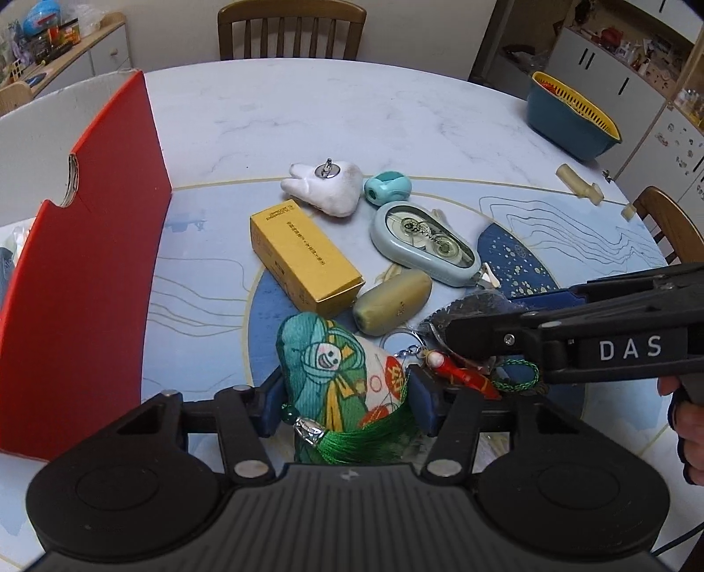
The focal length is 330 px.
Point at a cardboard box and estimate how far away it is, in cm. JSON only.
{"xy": [309, 267], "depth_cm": 17.2}
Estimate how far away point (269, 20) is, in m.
0.736
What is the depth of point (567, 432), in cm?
6.8
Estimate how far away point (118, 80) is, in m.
0.135
